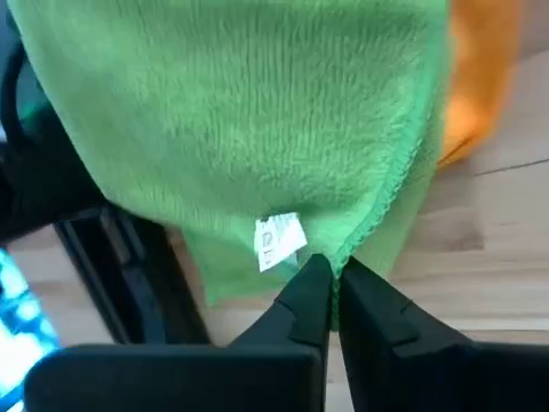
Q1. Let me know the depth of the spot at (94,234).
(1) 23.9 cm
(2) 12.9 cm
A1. (1) 23.9 cm

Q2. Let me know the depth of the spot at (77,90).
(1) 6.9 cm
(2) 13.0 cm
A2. (2) 13.0 cm

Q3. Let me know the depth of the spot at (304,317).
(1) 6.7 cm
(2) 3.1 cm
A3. (1) 6.7 cm

